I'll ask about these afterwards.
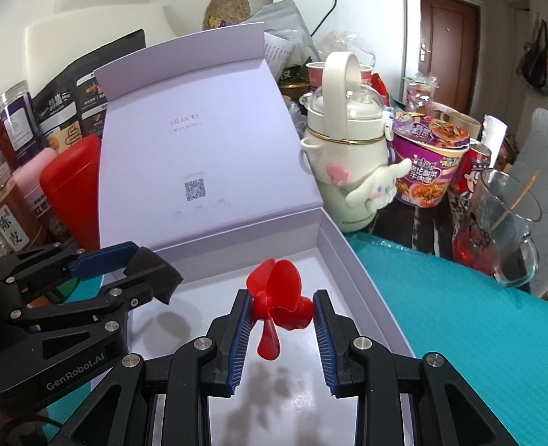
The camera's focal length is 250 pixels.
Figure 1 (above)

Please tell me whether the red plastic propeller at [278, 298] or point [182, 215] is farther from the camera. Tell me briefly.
Point [182, 215] is farther.
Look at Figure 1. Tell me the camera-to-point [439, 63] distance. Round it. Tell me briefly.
222 cm or so.
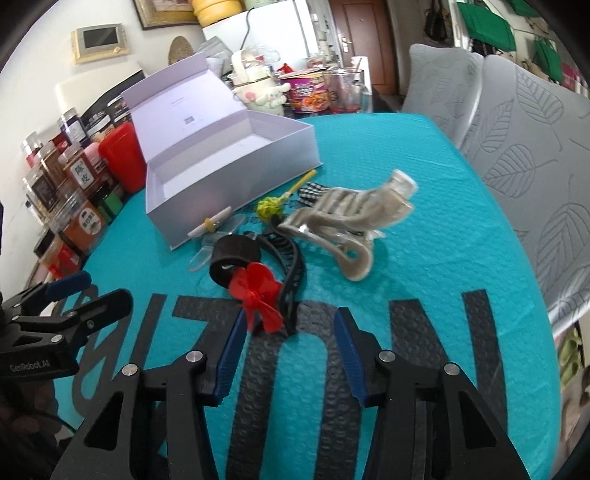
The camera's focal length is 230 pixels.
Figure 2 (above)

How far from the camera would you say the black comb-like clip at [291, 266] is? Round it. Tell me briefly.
Close to 17 cm.
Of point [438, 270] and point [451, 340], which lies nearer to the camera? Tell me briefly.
Going with point [451, 340].
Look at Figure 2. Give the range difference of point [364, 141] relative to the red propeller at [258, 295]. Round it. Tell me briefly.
Roughly 15 cm farther from the camera.
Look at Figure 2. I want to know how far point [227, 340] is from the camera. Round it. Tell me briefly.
Roughly 9 cm.
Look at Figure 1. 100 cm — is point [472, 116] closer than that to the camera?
no
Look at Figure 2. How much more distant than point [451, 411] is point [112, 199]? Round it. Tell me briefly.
32 cm farther.
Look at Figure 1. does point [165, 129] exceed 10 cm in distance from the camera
yes
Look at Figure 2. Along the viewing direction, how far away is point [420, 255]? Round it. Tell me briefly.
17 cm from the camera.
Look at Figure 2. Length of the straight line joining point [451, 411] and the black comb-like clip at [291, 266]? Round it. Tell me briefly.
About 14 cm apart.
